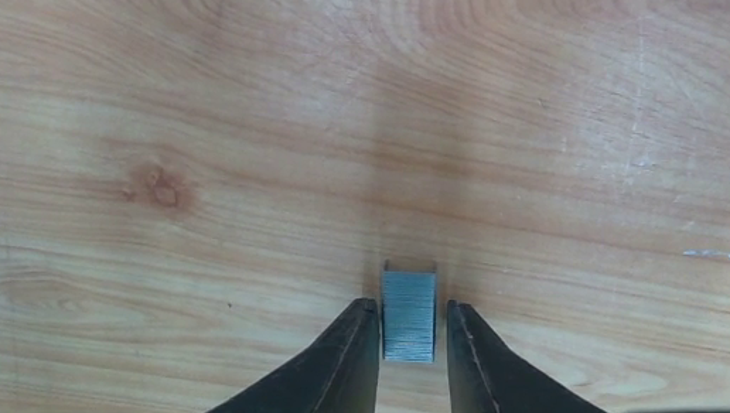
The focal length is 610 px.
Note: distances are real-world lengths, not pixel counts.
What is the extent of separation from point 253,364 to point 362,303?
0.128 ft

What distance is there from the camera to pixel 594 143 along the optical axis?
0.132m

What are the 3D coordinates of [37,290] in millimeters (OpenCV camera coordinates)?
(-84, 22, 163)

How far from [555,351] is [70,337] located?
12.8 cm

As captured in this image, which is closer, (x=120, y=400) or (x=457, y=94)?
(x=457, y=94)

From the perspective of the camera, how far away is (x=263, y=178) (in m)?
0.145

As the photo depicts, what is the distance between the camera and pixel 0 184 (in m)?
0.156

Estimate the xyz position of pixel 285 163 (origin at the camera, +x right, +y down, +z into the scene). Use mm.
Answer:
(-18, -10, 143)

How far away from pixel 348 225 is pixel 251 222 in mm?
24

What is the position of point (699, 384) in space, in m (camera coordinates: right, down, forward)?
(0.085, 0.045, 0.144)

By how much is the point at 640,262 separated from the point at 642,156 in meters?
0.025

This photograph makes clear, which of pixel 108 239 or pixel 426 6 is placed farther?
pixel 108 239

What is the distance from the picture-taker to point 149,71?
0.142 metres

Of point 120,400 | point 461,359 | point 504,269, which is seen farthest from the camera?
point 120,400

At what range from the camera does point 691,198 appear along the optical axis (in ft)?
0.432

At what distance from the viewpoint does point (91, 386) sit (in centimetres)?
17.0

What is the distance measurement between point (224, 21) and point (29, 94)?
0.164 feet

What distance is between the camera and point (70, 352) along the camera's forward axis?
0.168m

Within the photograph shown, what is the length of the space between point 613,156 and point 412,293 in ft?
0.184

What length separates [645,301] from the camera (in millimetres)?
140

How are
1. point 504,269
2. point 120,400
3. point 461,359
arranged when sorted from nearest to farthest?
point 461,359 < point 504,269 < point 120,400

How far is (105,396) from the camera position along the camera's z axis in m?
0.171
